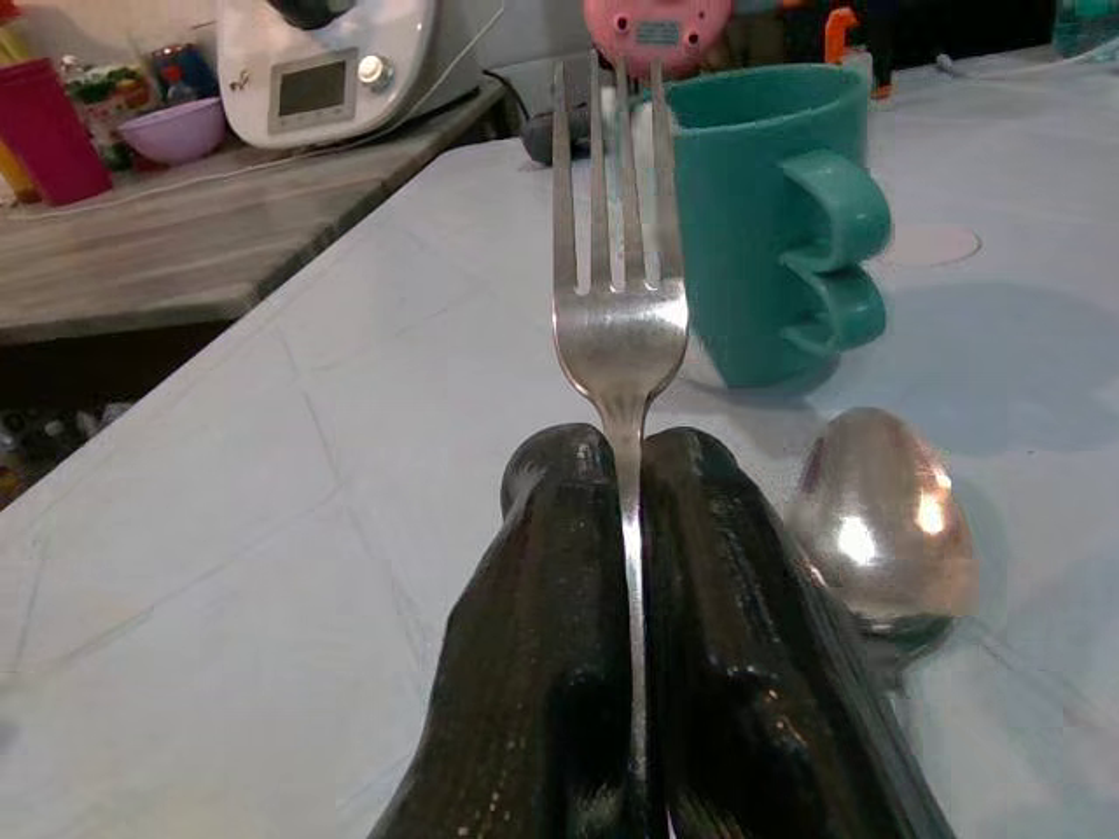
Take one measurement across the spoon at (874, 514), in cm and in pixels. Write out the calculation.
Physical span ≈ 5.5 cm
Edges: (816, 438), (956, 619)
Span in pixels = √((956 − 816)² + (619 − 438)²) = 229 px
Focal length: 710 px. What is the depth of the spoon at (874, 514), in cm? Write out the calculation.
Depth = focal length × physical span / span in pixels = 710 × 5.5 / 229 = 17.1 cm
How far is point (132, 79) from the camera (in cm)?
105.0
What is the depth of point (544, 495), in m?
0.078
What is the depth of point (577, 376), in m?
0.115
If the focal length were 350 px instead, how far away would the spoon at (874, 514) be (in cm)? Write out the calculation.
Depth = focal length × physical span / span in pixels = 350 × 5.5 / 229 = 8.4 cm
